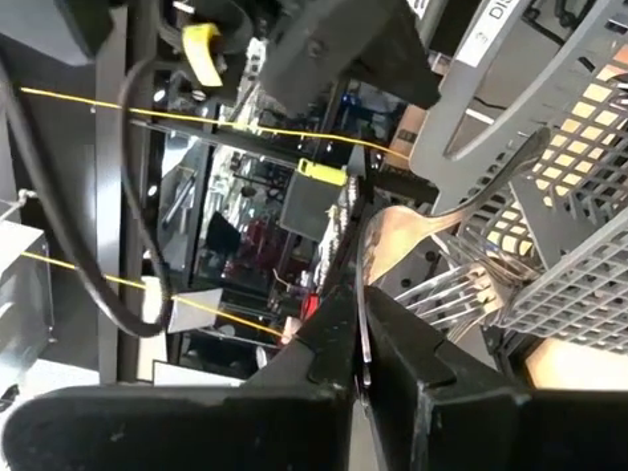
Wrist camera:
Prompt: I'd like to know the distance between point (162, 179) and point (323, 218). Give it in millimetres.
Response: 1499

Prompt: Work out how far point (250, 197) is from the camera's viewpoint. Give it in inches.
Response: 142.1

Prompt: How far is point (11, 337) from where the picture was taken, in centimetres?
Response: 318.7

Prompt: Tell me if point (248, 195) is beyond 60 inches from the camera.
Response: Yes.

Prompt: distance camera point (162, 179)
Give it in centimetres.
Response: 352.5

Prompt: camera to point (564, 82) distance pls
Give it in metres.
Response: 0.238

